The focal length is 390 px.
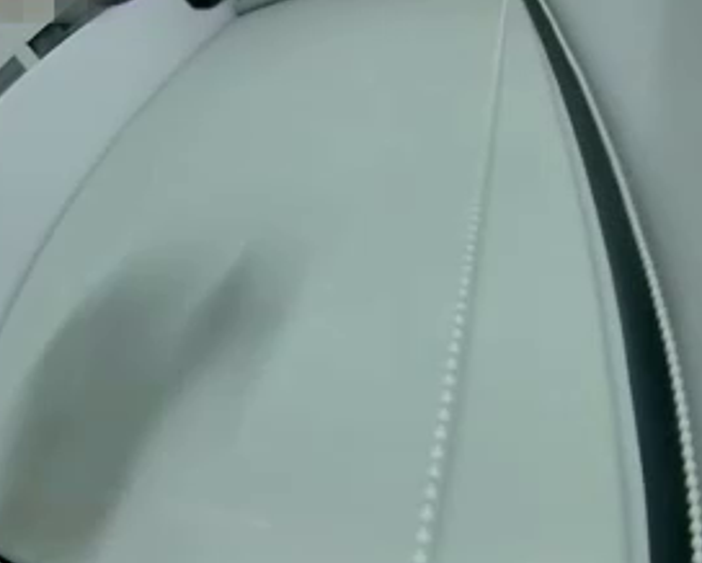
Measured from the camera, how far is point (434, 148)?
39.0cm

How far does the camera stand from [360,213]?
355 mm

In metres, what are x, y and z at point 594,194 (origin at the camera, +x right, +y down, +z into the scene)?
(0.206, -0.084, 0.303)

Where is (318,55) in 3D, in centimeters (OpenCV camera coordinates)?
(-6.1, -37.7, 64.4)

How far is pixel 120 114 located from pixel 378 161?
617mm

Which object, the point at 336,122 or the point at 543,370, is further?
the point at 336,122

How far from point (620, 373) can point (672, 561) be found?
12.0cm

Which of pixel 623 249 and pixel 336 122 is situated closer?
pixel 623 249

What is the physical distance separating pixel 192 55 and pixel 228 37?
96 mm

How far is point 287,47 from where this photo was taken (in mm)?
720

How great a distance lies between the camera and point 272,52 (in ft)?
2.38

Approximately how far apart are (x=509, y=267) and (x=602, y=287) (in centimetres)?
7.0

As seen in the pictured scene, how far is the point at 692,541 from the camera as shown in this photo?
13.0cm

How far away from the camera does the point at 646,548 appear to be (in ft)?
0.46

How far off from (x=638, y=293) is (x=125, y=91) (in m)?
0.92

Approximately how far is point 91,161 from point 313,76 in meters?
0.42

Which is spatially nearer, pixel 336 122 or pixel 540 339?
pixel 540 339

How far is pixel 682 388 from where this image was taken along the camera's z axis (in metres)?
0.18

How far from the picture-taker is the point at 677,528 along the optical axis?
0.455ft

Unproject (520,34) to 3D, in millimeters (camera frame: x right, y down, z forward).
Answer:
(233, -381, 528)

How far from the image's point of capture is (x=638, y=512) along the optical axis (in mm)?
153
